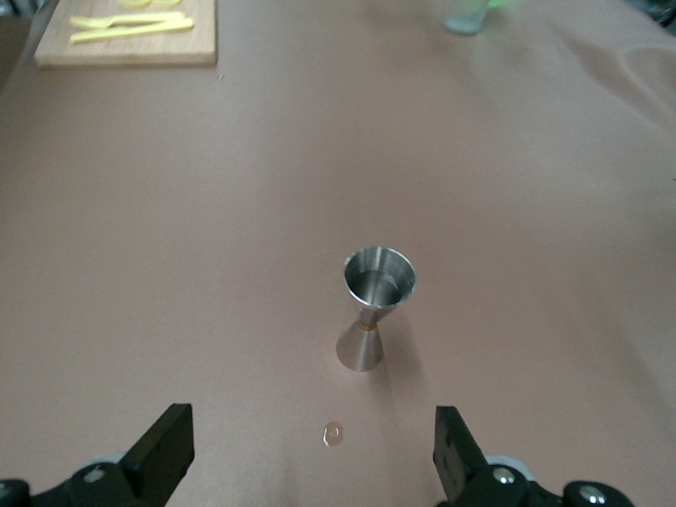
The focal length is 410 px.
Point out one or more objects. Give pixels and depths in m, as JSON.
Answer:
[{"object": "tiny drop", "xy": [335, 433], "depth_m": 0.315}, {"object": "steel jigger", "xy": [379, 306], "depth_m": 0.281}]

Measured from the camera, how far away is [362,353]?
0.354 m

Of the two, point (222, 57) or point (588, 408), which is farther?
point (222, 57)

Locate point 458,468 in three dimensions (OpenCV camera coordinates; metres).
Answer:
(0.033, 0.060, 0.116)

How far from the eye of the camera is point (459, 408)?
0.333 m

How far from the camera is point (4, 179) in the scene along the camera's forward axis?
1.457ft

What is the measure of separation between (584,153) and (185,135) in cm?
53.0

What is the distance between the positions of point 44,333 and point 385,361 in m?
0.290

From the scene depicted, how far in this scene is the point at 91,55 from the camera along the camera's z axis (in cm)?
57.4

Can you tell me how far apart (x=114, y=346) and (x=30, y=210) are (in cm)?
19.8

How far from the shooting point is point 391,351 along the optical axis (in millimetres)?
359

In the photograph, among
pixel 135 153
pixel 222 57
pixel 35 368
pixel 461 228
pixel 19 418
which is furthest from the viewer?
pixel 222 57

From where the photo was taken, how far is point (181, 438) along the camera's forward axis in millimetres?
139

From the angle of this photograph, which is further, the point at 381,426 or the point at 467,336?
the point at 467,336

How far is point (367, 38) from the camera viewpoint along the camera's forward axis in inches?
27.59

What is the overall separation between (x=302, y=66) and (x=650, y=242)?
52.7 cm

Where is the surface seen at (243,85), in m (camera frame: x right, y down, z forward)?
(-0.142, -0.249, 0.587)

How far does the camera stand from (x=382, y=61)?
65.8 cm
